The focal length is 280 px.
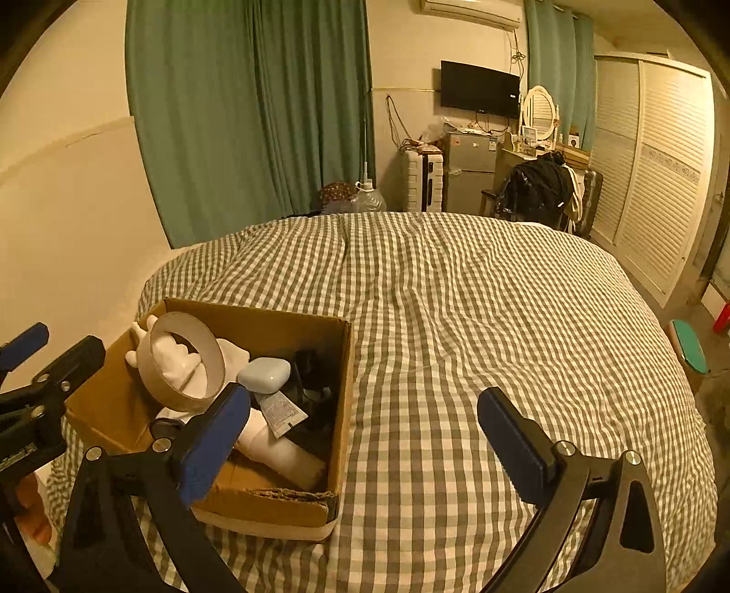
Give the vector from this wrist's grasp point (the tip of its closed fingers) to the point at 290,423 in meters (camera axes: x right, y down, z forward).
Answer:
(-0.063, 0.063, 0.088)

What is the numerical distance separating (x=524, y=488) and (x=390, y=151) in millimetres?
2945

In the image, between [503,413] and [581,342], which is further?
[581,342]

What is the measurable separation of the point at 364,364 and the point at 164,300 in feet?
0.85

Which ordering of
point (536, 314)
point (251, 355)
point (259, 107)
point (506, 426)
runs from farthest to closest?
point (259, 107), point (536, 314), point (251, 355), point (506, 426)

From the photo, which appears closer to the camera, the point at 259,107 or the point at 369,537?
the point at 369,537

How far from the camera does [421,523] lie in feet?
0.58

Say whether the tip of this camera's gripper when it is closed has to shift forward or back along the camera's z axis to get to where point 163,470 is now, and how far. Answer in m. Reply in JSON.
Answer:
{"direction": "back", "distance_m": 0.079}

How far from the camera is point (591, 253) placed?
2.270 feet

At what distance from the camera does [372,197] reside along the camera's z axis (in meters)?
1.98

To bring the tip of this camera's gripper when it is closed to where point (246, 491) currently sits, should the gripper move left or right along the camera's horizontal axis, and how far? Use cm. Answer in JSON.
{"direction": "left", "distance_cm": 6.6}

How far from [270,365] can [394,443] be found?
0.466 feet

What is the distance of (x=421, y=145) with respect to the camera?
7.062 ft

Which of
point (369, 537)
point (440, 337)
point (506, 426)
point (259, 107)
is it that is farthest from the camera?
point (259, 107)

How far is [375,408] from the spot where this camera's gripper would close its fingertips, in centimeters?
16.5

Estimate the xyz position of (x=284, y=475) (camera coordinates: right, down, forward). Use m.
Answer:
(-0.070, 0.149, 0.207)

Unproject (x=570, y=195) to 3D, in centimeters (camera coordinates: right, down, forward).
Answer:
(137.7, -72.9, 138.3)

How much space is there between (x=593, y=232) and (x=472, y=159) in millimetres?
2244

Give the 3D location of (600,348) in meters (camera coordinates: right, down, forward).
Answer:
(0.478, 0.086, 0.413)

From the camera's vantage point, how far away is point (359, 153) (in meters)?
2.61

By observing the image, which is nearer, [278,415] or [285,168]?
[278,415]

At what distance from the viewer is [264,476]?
0.21 meters

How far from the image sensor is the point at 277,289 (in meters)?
0.49

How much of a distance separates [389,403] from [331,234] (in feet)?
1.61

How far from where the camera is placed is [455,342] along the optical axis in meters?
0.41

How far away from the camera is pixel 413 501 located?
0.19 metres

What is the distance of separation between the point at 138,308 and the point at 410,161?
7.130 feet
